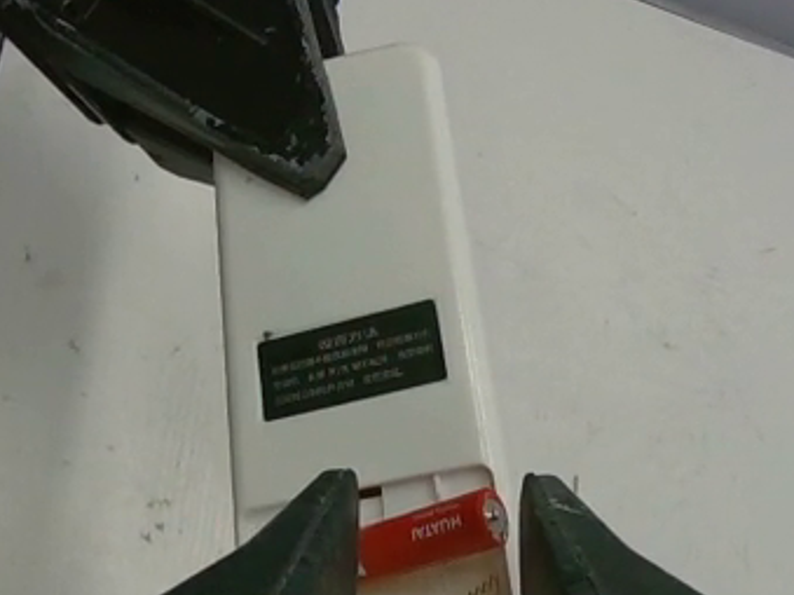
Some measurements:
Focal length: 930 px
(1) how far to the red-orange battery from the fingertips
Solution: Roughly 11 mm.
